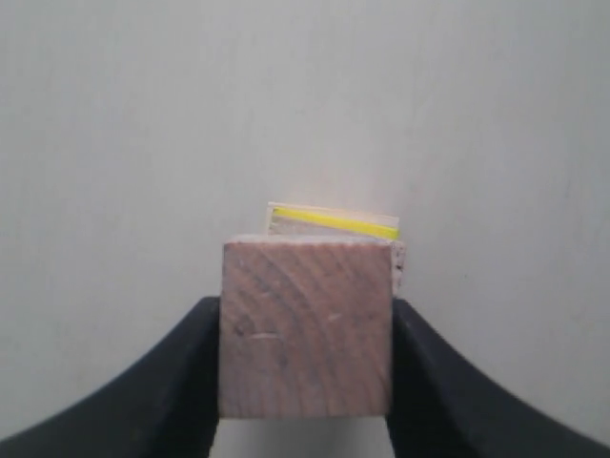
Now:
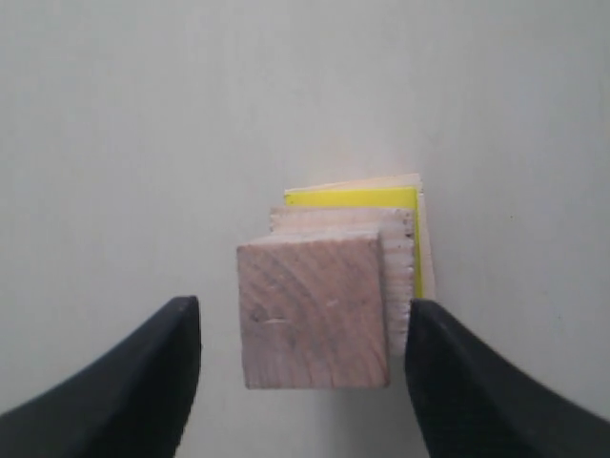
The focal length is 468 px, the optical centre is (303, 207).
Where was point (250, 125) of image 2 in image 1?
[248, 129]
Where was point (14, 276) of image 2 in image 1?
out of view
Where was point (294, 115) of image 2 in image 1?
[292, 131]
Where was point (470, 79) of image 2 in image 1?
[461, 141]
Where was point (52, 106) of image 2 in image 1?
[53, 59]
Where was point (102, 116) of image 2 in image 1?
[102, 82]
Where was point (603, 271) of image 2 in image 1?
[539, 344]
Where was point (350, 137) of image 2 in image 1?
[340, 166]
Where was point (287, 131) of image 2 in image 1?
[282, 144]
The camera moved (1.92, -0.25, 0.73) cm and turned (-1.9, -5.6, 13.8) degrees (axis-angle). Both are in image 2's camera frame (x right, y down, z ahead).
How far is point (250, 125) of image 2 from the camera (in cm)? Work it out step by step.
Match in image 1: (248, 129)
Lens distortion: small
Corrected for the turn = (248, 129) rotated by (1.9, 5.6, -13.8) degrees = (275, 124)
Shift in x = 275 - 250 = 25 px
Pixels from centre = 275 - 303 = -28 px
Depth = (focal length * move right - pixels from centre * move ahead) / shift = (468 * 1.92 - (-28) * 0.73) / 25 = (898.56 - (-20.44)) / 25 = 919 / 25 = 36.8 cm
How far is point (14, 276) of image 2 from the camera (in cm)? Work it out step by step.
Match in image 1: out of view, so can't triangulate
Estimated depth ≈ 39.6 cm
